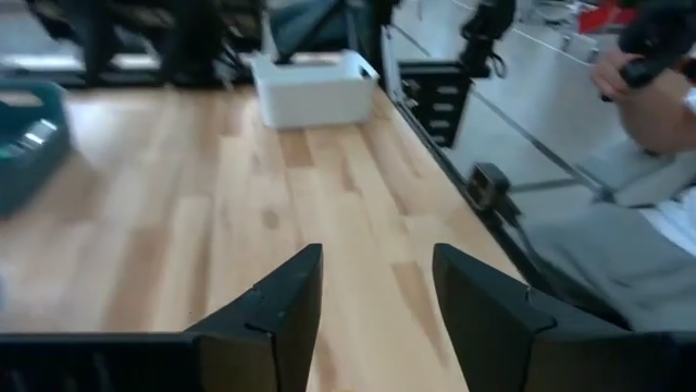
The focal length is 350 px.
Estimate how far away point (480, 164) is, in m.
0.426
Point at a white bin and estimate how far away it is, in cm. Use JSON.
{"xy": [312, 93], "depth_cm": 53.9}
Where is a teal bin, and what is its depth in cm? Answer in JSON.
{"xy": [35, 131], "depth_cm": 46.7}
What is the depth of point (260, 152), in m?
0.522
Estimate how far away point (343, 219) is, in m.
0.419
